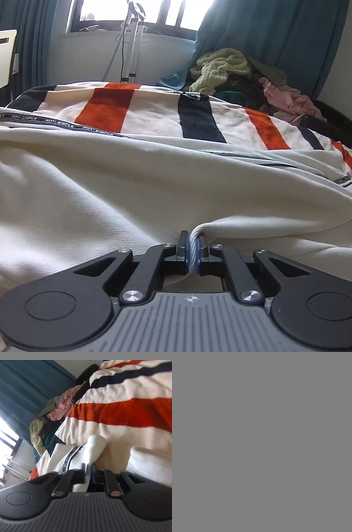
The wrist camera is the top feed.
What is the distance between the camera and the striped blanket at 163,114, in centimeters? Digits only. 45
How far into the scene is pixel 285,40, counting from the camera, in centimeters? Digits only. 129
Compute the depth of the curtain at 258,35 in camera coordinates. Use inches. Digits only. 50
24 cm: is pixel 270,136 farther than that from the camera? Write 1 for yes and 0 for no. 1
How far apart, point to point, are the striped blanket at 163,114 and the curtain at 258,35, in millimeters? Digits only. 1469
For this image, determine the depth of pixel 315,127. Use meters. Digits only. 1.07
